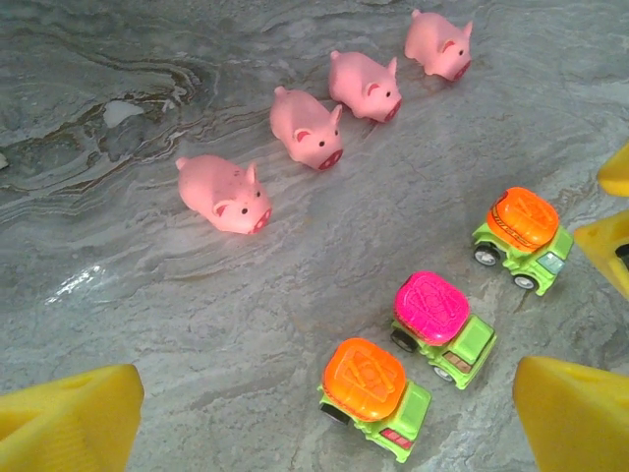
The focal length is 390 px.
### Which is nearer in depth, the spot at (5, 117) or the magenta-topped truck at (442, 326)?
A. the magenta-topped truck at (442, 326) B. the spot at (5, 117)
A

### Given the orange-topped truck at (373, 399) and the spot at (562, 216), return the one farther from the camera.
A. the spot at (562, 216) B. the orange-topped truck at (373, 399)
A

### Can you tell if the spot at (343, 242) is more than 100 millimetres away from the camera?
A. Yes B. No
A

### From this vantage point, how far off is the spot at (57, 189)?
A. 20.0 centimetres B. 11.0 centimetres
A

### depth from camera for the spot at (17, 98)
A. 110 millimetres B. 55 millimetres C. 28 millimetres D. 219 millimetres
D

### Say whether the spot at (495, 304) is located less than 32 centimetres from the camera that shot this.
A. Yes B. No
A

